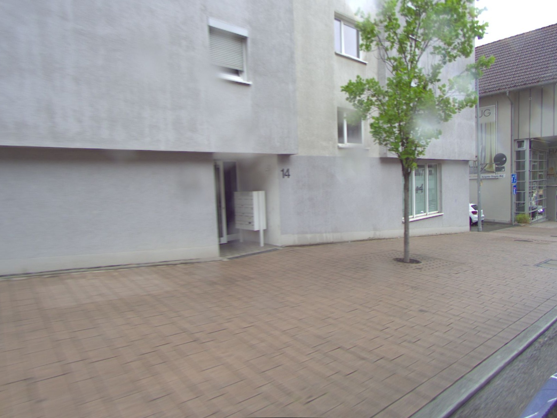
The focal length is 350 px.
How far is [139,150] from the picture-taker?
6739 millimetres

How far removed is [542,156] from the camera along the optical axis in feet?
82.7

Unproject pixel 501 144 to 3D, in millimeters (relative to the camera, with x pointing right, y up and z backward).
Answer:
(15808, 4383, -24175)

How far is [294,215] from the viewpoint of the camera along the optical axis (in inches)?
372

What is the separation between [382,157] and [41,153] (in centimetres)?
983

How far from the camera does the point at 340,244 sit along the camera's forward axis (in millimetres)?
9885

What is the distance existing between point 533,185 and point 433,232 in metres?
22.0

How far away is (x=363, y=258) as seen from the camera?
7.82m

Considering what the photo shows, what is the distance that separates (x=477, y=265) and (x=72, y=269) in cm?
810

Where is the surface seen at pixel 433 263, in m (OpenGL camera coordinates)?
(3.43, -1.16, -7.59)

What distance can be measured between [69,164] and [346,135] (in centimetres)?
778

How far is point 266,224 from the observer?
30.8 ft

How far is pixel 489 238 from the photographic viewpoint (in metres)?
13.7

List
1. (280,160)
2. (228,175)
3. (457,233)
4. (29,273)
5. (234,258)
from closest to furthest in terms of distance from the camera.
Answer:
(29,273), (234,258), (280,160), (228,175), (457,233)

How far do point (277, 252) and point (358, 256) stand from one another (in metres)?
1.94

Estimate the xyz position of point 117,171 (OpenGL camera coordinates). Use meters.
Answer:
(-3.02, 0.68, -6.52)

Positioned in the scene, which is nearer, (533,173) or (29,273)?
(29,273)

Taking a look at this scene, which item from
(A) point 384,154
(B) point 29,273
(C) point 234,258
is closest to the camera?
(B) point 29,273

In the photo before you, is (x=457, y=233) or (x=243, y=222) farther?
(x=457, y=233)

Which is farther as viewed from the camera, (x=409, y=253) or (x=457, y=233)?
(x=457, y=233)

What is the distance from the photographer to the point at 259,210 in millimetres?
9193

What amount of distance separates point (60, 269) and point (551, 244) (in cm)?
1492

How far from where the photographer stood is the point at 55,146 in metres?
5.81
